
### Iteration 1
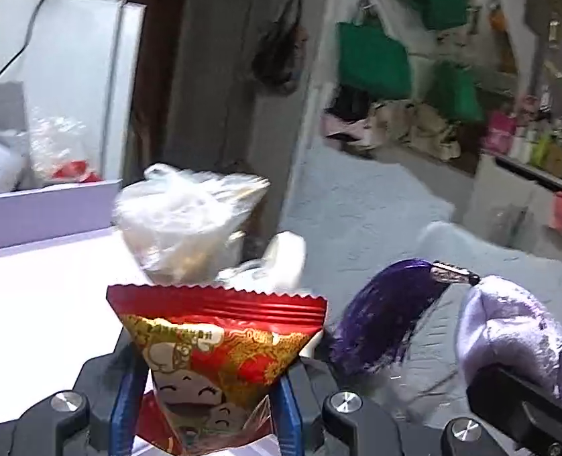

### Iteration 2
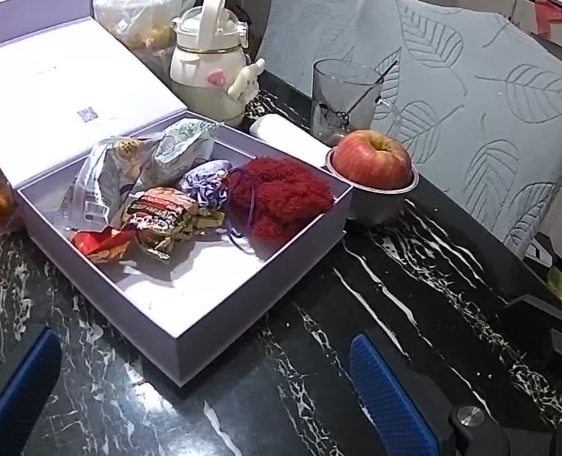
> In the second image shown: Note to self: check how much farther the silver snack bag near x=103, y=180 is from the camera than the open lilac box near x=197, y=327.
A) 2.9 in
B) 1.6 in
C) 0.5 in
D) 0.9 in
A) 2.9 in
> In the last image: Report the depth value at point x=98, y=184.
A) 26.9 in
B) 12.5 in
B) 12.5 in
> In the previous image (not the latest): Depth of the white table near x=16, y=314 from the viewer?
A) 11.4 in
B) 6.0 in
A) 11.4 in
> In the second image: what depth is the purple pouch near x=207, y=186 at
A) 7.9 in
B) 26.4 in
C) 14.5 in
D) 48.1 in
C) 14.5 in
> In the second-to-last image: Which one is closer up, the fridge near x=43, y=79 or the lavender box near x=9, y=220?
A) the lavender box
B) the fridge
A) the lavender box
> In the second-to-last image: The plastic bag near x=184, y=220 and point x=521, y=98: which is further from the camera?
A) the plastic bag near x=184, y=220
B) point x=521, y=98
B) point x=521, y=98
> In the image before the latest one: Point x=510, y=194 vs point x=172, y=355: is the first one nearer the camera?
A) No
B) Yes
A) No
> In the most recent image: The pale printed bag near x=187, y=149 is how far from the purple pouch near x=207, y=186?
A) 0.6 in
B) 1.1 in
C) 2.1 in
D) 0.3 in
C) 2.1 in
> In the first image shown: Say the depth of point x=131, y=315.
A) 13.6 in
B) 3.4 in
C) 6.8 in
B) 3.4 in
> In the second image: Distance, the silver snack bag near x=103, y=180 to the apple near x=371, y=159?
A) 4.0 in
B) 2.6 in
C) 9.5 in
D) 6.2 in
C) 9.5 in
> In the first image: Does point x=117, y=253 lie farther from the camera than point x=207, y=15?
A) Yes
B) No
B) No
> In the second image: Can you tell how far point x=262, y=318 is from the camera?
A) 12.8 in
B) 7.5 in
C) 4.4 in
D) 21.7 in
A) 12.8 in
